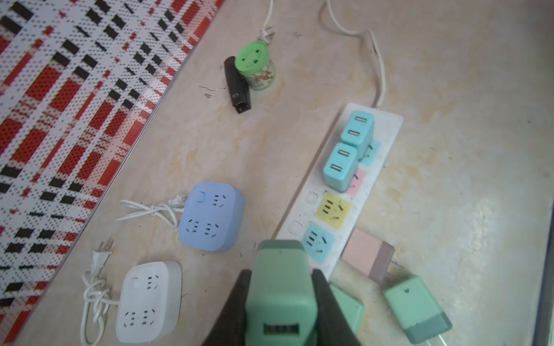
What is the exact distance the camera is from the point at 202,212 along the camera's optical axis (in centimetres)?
31.1

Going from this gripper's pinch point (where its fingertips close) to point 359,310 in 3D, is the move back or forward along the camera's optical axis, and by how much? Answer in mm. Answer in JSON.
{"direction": "forward", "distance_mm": 110}

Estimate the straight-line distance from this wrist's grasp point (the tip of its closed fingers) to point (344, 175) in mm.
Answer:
139

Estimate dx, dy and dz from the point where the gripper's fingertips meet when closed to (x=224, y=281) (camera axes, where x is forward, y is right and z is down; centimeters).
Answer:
(19.9, -8.5, 10.5)

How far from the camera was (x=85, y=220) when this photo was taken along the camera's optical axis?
1.634 feet

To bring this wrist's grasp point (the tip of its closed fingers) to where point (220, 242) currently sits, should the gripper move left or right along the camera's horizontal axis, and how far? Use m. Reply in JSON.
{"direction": "left", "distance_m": 0.088}

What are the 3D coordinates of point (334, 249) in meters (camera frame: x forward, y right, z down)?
(0.227, 0.062, 0.086)

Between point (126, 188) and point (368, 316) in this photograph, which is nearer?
point (368, 316)

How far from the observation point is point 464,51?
28.2 centimetres

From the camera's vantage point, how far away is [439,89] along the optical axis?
0.276 meters

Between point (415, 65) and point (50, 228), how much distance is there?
31.84 inches

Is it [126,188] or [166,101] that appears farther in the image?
[166,101]

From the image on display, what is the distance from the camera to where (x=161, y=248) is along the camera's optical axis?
35.4 cm

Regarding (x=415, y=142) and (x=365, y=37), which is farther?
(x=365, y=37)

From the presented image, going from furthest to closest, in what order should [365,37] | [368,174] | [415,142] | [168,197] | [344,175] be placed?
[168,197] > [365,37] > [415,142] > [368,174] > [344,175]

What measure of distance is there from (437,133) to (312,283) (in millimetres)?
279

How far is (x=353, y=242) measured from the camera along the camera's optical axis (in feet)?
0.744

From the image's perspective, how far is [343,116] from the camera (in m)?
0.281

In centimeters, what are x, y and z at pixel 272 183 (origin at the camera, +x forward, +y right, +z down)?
(31.9, -1.5, 1.9)

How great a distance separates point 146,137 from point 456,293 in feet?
2.047

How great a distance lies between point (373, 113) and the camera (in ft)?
0.875

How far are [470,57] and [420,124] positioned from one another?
0.118m

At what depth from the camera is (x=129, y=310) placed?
29.7 centimetres

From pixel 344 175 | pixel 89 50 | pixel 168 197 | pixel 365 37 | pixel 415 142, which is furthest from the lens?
pixel 89 50

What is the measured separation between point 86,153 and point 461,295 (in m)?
0.728

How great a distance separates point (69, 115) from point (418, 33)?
0.705 metres

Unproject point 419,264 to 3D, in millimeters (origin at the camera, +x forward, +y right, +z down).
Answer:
(219, 155, 99)
